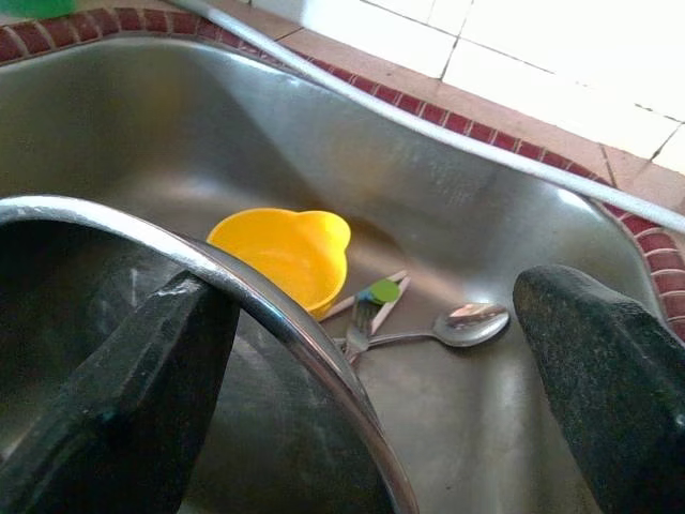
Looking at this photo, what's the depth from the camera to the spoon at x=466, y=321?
13.8 in
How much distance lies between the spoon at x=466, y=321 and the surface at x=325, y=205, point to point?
6.0 in
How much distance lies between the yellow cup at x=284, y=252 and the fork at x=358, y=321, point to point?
3.1 in
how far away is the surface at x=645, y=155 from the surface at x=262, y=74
12.4 in
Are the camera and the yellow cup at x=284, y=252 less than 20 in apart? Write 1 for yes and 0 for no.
1
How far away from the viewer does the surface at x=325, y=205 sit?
14.7 in
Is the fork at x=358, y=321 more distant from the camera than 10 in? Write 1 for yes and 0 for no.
1
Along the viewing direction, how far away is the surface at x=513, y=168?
11.6 in
